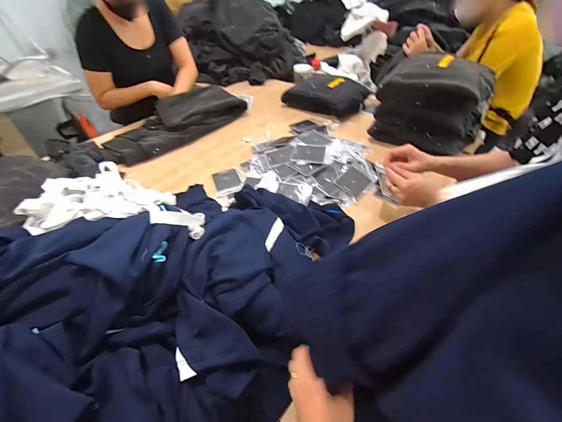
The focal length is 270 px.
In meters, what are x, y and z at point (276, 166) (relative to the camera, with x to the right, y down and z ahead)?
(-0.015, -0.135, 0.825)

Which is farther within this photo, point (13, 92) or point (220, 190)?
point (13, 92)

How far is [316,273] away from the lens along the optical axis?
0.643 feet

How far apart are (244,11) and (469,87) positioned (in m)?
1.26

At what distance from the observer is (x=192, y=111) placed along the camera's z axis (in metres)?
1.03

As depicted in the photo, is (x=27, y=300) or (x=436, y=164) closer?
(x=27, y=300)

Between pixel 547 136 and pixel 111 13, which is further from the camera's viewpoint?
pixel 111 13

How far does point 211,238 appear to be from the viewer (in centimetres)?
53.7

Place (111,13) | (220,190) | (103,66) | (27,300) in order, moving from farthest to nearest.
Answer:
(103,66), (111,13), (220,190), (27,300)

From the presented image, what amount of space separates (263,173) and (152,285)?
48.8 centimetres

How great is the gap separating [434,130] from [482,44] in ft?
1.54

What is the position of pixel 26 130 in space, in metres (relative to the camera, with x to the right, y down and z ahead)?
(-1.924, -0.608, 2.026)

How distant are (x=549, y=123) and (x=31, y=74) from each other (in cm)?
240.0

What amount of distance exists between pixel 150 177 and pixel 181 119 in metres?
0.26

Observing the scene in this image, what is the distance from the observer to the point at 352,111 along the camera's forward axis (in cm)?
118.7

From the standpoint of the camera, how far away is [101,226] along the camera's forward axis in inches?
17.70

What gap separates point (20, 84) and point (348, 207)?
175.8 cm

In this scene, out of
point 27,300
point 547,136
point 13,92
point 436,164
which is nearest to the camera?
point 27,300

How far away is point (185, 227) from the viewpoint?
541mm

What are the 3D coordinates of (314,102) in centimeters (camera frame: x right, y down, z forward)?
(14.6, -48.1, 120.7)

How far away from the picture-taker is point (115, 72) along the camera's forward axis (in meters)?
1.18

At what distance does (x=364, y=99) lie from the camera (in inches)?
49.92

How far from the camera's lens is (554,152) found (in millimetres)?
464
